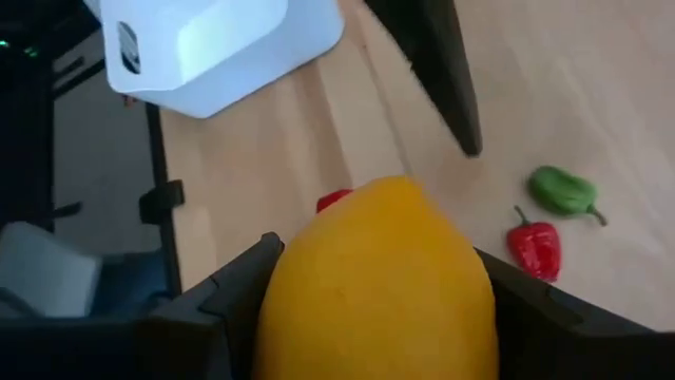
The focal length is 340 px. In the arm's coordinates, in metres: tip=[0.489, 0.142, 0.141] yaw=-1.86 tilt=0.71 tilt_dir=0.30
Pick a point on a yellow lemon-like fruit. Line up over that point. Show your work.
Yellow lemon-like fruit: pixel (378, 310)
Going straight down, the gripper lands at: (373, 250)
Error right in the picture ≈ 0.017 m
Error up in the picture ≈ -0.013 m
Picture right, in the arm's axes = (cos(yaw), sin(yaw)) = (cos(-1.86), sin(-1.86)) = (-0.285, -0.958)
Picture up, in the arm's axes = (-sin(yaw), cos(yaw)) = (0.958, -0.285)
Move = error right × picture right + error up × picture up = 0.017 × (-0.285, -0.958) + (-0.013) × (0.958, -0.285) = (-0.017, -0.013) m
New position = tip + move = (0.489, 0.142) + (-0.017, -0.013) = (0.472, 0.129) m
Length of the move = √((-0.017)² + (-0.013)²) = 0.021 m
Lined up to begin with (within 0.02 m)? 0.021 ≥ 0.02, so no
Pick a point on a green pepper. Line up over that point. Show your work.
Green pepper: pixel (563, 193)
Going straight down, the gripper lands at: (373, 250)
Error right in the picture ≈ 0.074 m
Error up in the picture ≈ 0.037 m
Picture right, in the arm's axes = (cos(yaw), sin(yaw)) = (cos(-1.86), sin(-1.86)) = (-0.285, -0.958)
Picture up, in the arm's axes = (-sin(yaw), cos(yaw)) = (0.958, -0.285)
Move = error right × picture right + error up × picture up = 0.074 × (-0.285, -0.958) + 0.037 × (0.958, -0.285) = (0.014, -0.081) m
New position = tip + move = (0.489, 0.142) + (0.014, -0.081) = (0.503, 0.061) m
Length of the move = √(0.014² + (-0.081)²) = 0.082 m
Lined up to begin with (within 0.02 m)? 0.082 ≥ 0.02, so no
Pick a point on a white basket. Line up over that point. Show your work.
White basket: pixel (207, 49)
Going straight down, the gripper lands at: (373, 250)
Error right in the picture ≈ -0.222 m
Error up in the picture ≈ 0.214 m
Picture right, in the arm's axes = (cos(yaw), sin(yaw)) = (cos(-1.86), sin(-1.86)) = (-0.285, -0.958)
Picture up, in the arm's axes = (-sin(yaw), cos(yaw)) = (0.958, -0.285)
Move = error right × picture right + error up × picture up = -0.222 × (-0.285, -0.958) + 0.214 × (0.958, -0.285) = (0.268, 0.152) m
New position = tip + move = (0.489, 0.142) + (0.268, 0.152) = (0.757, 0.294) m
Length of the move = √(0.268² + 0.152²) = 0.308 m
Lined up to begin with (within 0.02 m)? 0.308 ≥ 0.02, so no
